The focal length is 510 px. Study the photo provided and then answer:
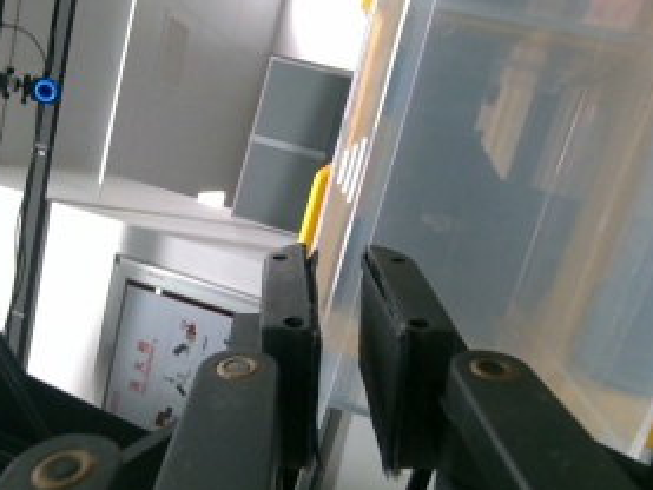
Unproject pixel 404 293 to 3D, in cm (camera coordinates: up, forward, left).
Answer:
(-0.8, 9.0, -1.3)

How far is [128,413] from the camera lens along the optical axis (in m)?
1.618

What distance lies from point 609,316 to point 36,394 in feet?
5.149

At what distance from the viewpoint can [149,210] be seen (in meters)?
1.875

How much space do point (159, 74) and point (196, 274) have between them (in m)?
1.264

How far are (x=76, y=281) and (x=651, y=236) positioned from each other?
1.728m

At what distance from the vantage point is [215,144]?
2.913 meters

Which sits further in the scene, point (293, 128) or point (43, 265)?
point (293, 128)

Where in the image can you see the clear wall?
(347, 283)

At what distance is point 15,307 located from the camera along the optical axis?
162.8 cm

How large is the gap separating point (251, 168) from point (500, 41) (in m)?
2.186

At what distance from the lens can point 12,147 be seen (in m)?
1.682

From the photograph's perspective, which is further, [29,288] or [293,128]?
[293,128]

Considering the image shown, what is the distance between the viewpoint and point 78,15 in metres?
1.576

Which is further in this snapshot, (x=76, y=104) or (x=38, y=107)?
(x=76, y=104)

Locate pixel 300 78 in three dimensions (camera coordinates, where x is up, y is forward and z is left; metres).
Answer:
(0.719, 2.235, 0.118)

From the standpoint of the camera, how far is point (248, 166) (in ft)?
7.497

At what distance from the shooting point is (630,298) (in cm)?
16.7
